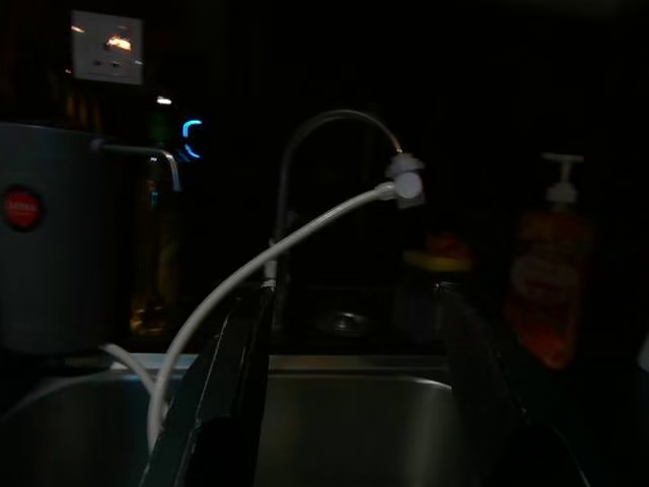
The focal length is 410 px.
[INFO] estimated depth of the soap dispenser at [544, 275]: 0.521 meters
[INFO] the spot at [69, 470] depth: 0.428 meters
[INFO] depth reading for the spot at [74, 273]: 0.437 meters
[INFO] depth to the spot at [342, 360]: 0.521 meters
[INFO] point-to-point distance the soap dispenser at [544, 275]–the spot at [69, 470]: 0.586 meters
[INFO] distance from camera to the spot at [332, 118]: 0.493 meters
